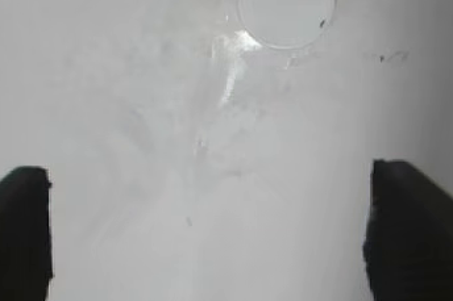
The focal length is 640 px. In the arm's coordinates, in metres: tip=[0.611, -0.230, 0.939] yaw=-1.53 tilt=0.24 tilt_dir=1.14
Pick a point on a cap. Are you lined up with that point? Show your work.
Cap: at (287, 1)
Where the gripper would land: (281, 27)
Error right in the image ≈ 0.001 m
Error up in the image ≈ 0.010 m
Image right, in the arm's axes = (cos(yaw), sin(yaw)) = (cos(-1.53), sin(-1.53)) = (0.041, -0.999)
Image up, in the arm's axes = (-sin(yaw), cos(yaw)) = (0.999, 0.041)
Move = error right × image right + error up × image up = 0.001 × (0.041, -0.999) + 0.010 × (0.999, 0.041) = (0.010, -0.001) m
New position = tip + move = (0.611, -0.230) + (0.010, -0.001) = (0.621, -0.231) m
Length of the move = √(0.010² + (-0.001)²) = 0.010 m
Lined up (within 0.02 m)? 0.010 < 0.02, so yes
